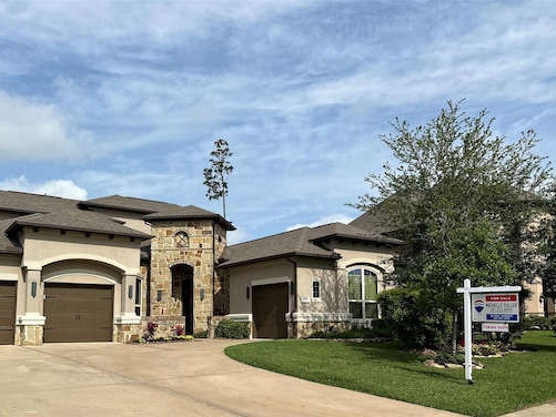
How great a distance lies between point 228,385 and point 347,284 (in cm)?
1380

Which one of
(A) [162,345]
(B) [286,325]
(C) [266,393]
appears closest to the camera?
(C) [266,393]

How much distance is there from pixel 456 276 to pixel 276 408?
6.49 metres

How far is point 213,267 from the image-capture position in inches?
1096

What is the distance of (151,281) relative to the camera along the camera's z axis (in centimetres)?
2764

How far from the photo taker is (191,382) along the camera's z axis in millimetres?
11040

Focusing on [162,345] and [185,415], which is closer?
[185,415]

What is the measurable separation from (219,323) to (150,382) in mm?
13062

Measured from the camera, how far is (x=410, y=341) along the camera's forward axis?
53.7 feet

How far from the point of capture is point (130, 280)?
21935mm

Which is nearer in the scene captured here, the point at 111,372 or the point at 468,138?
the point at 111,372

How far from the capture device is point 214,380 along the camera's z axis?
11.2 meters

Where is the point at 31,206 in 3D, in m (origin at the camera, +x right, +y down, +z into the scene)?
(-11.98, -0.08, 26.11)

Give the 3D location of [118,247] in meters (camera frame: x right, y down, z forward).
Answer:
(-6.47, 1.60, 21.85)

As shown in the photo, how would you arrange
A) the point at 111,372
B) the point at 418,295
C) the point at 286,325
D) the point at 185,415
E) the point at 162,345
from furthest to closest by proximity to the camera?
the point at 286,325 > the point at 162,345 > the point at 418,295 > the point at 111,372 > the point at 185,415

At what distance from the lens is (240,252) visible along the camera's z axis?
2816 cm

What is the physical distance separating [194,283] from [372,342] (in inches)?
431

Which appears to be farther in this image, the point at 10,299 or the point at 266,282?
the point at 266,282

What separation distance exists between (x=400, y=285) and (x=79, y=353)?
1144cm

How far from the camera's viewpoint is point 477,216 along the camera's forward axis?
59.1ft

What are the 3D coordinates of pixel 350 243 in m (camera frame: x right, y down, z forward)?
(3.19, 1.55, 24.37)

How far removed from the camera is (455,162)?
59.7 feet

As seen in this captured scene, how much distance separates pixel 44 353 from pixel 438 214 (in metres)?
13.2
